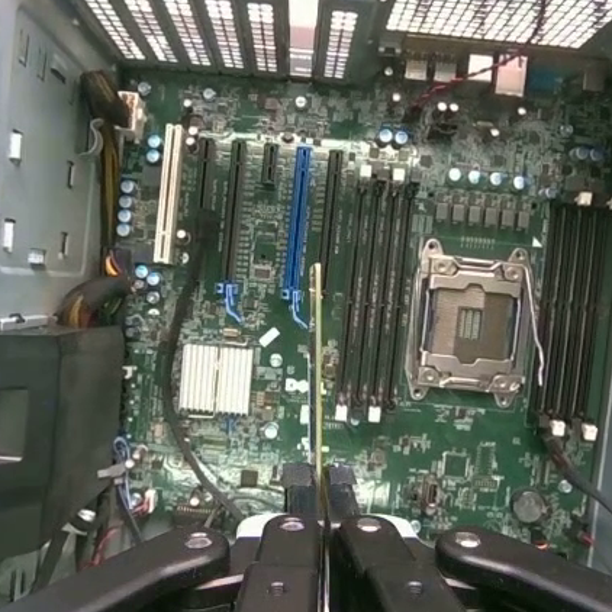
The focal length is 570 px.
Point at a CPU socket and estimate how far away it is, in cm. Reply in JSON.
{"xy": [470, 308], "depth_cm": 36.5}
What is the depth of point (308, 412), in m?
0.37
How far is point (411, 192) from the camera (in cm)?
35.9
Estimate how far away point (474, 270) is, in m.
0.36
